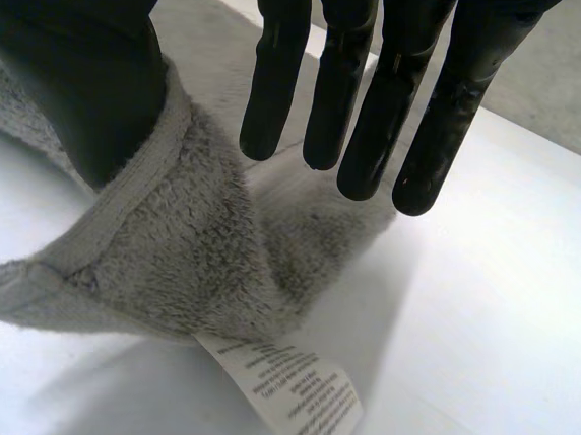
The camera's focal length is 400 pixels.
The camera is separated from the surface at <459, 424> by 21.2 cm.
The camera is separated from the surface at <437, 363> by 23.4 cm.
The camera is separated from the surface at <538, 200> by 40.3 cm.
